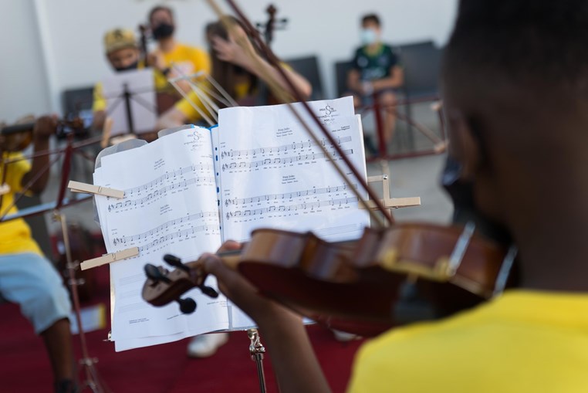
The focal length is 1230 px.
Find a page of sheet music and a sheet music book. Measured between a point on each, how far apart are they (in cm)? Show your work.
Page of sheet music: pixel (160, 232), depth ≈ 166.7 cm
Sheet music book: pixel (221, 206), depth ≈ 167.5 cm
Difference in the image plane ≈ 9.0 cm
Depth difference = 167.5 − 166.7 = 0.8 cm
Total distance = √(difference in the image plane² + depth difference²) = √(9.0² + 0.8²) = 9.0 cm
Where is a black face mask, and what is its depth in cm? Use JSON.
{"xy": [469, 204], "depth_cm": 131.6}
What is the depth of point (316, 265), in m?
1.32
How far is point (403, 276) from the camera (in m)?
1.21
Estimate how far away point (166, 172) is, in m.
1.68
